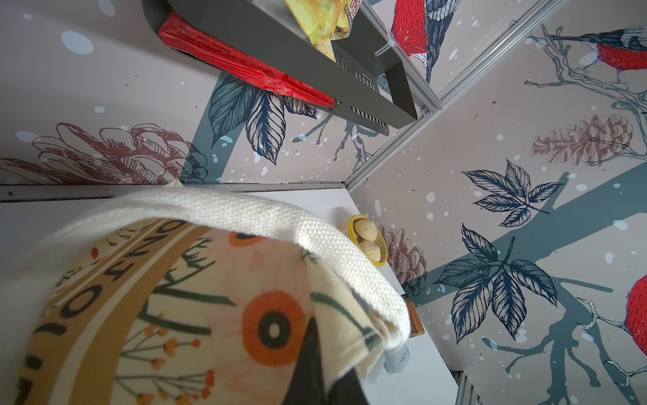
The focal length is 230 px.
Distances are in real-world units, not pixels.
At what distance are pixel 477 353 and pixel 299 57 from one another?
958 mm

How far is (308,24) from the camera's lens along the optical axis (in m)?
0.181

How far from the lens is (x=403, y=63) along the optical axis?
43.4cm

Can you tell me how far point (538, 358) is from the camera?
64.5cm

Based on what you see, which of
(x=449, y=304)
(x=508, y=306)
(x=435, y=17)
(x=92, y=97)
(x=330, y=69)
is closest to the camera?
(x=330, y=69)

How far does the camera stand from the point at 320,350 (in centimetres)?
7.2

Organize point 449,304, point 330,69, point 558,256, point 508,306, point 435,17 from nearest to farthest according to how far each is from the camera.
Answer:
1. point 330,69
2. point 435,17
3. point 558,256
4. point 508,306
5. point 449,304

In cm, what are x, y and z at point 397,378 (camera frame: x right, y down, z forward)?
(18.7, 41.7, 56.2)

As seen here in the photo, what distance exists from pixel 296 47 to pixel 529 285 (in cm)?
84.3

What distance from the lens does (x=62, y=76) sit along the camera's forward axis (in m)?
0.260

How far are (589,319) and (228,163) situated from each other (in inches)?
38.16

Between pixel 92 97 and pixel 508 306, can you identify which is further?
pixel 508 306

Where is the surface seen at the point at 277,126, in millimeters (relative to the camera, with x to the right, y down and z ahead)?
(-101, -151, 514)

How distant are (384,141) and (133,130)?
0.732m

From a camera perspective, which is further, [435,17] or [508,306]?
[508,306]

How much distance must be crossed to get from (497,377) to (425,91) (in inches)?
33.13

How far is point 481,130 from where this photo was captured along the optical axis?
0.696 metres

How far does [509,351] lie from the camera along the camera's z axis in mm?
685

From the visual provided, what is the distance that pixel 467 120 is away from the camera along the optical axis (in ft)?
2.358

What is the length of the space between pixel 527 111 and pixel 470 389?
32.11 inches

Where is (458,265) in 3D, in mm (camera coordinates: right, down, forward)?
(453, 209, 757)

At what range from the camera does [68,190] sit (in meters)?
0.350
